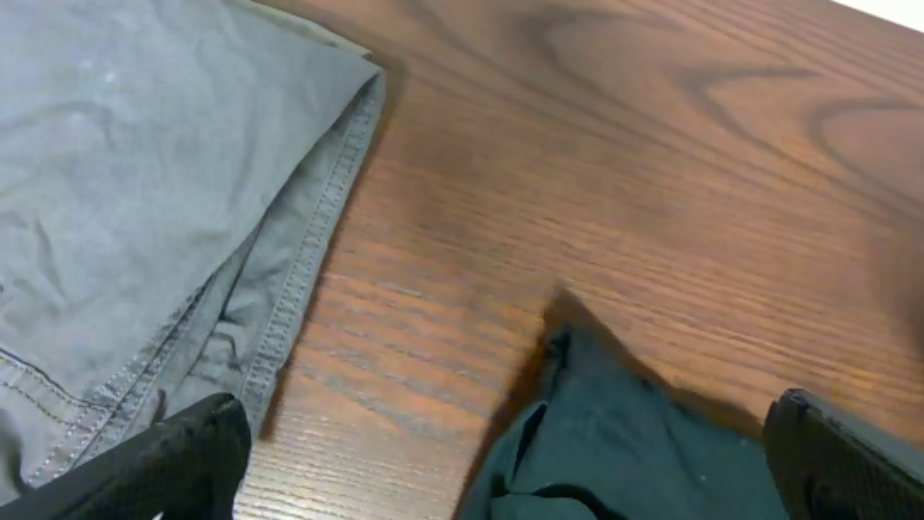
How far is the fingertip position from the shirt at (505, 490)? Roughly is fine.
About 217 millimeters.
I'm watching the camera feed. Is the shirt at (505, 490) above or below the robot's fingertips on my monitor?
Below.
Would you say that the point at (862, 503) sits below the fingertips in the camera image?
Yes.
